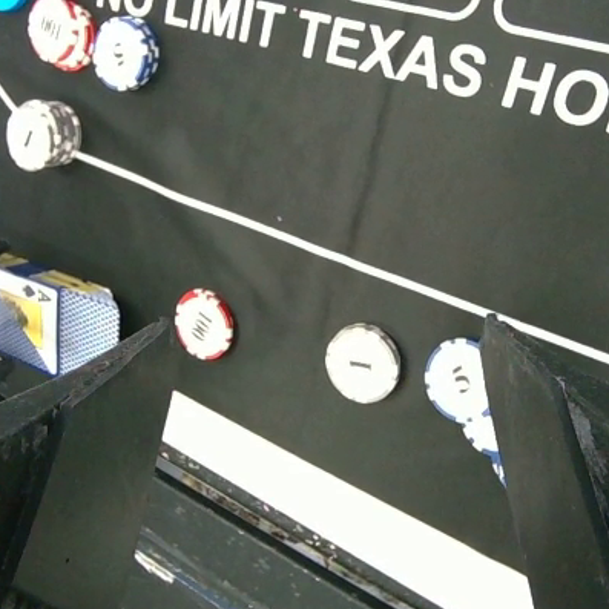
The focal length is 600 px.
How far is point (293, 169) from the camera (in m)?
0.319
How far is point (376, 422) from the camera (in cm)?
32.2
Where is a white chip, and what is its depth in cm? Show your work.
Position in the image: (364, 367)
Edge pixels: (335, 335), (392, 392)
Size in pixels = √((392 − 335)² + (392 − 335)²) = 81 px
Real size ≈ 4.0 cm
Distance from the camera = focal length × real size / size in pixels = 600 × 4.0 / 81 = 29.6 cm
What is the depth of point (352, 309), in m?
0.318
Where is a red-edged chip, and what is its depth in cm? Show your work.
Position in the image: (203, 319)
Edge pixels: (204, 290), (204, 359)
Size in pixels = 359 − 290 = 69 px
Real size ≈ 4.2 cm
Distance from the camera = focal length × real size / size in pixels = 600 × 4.2 / 69 = 36.5 cm
